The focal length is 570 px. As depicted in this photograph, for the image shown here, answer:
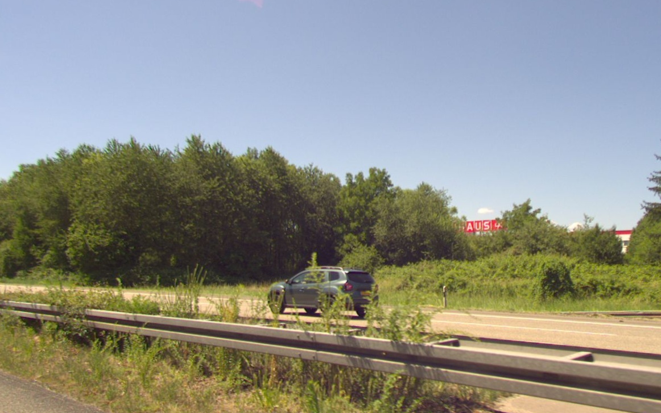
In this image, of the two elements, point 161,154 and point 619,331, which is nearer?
point 619,331

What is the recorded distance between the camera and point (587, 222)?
6649cm

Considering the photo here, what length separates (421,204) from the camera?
6745 centimetres

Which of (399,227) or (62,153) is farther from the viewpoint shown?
(62,153)

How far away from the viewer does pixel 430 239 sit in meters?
71.2

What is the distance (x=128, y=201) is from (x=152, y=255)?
6524mm

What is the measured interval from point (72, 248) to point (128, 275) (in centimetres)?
681

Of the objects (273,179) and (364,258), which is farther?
(273,179)

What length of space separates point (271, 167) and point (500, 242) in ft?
108

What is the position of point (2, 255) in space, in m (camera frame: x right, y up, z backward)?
(-45.10, -6.80, -81.82)

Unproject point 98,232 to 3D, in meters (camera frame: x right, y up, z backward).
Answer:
(-26.24, -3.01, -66.75)

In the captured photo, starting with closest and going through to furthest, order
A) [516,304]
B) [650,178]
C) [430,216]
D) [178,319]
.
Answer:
1. [178,319]
2. [516,304]
3. [650,178]
4. [430,216]

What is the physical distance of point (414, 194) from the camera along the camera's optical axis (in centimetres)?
6746

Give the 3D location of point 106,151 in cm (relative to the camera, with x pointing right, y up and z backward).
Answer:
(-2582, 603, -6870)

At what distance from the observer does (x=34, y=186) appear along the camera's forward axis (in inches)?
3283

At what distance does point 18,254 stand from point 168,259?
1013 inches

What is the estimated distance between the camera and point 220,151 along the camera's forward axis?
243 ft

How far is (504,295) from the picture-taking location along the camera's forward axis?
31114 mm

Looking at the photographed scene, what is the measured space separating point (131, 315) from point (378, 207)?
62.8 meters

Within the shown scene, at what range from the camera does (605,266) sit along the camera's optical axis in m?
59.6

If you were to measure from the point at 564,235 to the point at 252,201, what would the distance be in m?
37.8

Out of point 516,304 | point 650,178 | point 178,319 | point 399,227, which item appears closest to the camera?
point 178,319

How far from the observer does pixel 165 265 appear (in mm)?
68721
